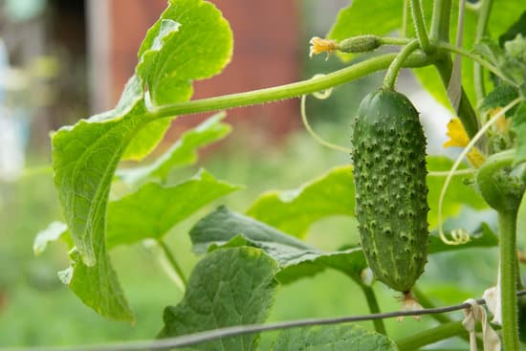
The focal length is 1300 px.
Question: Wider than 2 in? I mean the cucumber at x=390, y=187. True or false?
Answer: False.

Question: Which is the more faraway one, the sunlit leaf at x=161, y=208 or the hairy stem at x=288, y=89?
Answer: The sunlit leaf.

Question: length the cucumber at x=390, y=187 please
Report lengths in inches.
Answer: About 3.7 in.

